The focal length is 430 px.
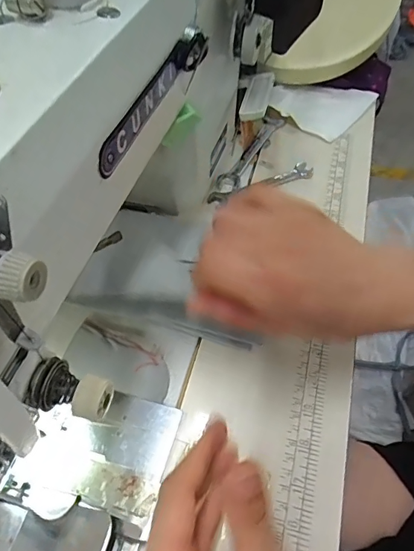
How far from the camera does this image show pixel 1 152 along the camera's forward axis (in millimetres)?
149

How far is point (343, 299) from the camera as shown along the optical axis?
0.822 ft

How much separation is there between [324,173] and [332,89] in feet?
0.48

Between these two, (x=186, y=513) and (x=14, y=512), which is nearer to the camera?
(x=186, y=513)

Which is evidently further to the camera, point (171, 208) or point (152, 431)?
point (171, 208)

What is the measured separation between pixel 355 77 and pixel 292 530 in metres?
0.49

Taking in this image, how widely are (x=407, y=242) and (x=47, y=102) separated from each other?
3.264 feet

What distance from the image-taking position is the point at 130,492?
0.914 ft

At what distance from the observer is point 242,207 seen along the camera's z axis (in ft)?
0.88

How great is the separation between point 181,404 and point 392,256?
178mm

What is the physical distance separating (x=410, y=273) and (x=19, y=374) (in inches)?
8.91

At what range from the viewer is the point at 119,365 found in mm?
328

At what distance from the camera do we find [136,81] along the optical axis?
0.732 feet

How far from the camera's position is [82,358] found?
12.95 inches

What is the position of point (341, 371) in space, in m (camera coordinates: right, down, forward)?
(0.102, 0.073, 0.330)

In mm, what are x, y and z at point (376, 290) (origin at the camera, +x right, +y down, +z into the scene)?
(100, 9, 256)

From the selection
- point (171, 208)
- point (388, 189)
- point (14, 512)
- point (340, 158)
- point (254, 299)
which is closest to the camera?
point (254, 299)

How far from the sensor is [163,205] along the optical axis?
1.365ft

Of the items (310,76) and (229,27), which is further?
(310,76)

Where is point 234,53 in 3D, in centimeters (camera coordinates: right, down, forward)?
(2.4, -19.5, 38.1)

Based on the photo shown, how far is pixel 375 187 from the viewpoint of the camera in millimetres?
1340

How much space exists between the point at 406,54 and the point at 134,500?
1.67 metres

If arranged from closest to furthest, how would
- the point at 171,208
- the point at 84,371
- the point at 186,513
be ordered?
the point at 186,513 → the point at 84,371 → the point at 171,208
